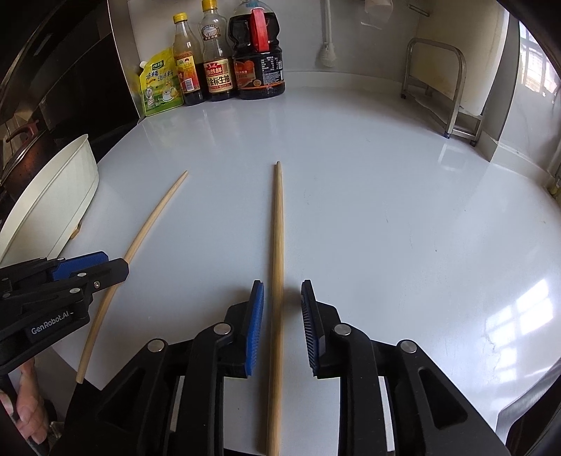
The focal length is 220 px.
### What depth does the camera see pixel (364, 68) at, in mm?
350 mm.

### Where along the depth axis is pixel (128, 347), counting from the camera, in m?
0.11 m.

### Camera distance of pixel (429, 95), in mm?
343 mm.

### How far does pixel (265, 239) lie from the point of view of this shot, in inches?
6 in.

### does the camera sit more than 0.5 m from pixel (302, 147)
Nope.

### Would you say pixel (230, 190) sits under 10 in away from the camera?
Yep.

